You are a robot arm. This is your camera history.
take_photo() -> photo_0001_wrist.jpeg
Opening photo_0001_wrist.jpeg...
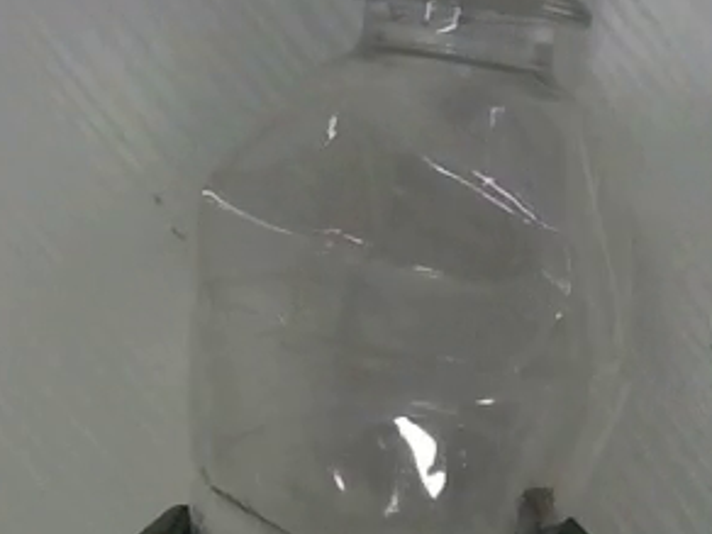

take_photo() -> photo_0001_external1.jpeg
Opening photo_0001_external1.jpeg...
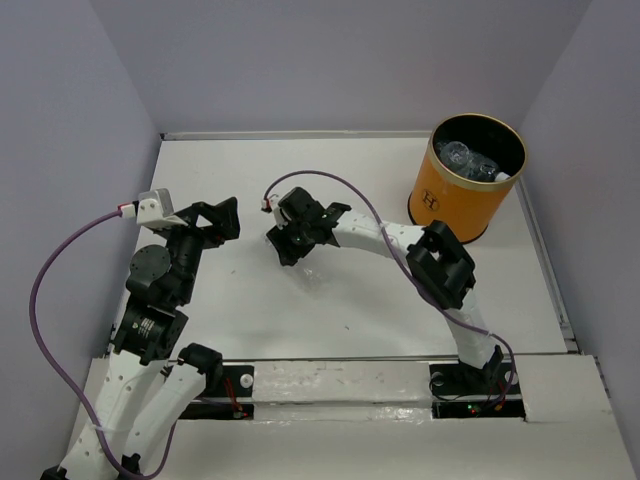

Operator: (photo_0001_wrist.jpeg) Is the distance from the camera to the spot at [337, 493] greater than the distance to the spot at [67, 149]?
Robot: nope
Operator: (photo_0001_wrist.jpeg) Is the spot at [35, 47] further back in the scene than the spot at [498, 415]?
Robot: yep
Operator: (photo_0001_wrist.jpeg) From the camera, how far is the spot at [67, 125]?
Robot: Maybe 0.189 m.
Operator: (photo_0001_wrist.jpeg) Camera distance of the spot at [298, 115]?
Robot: Approximately 0.169 m.
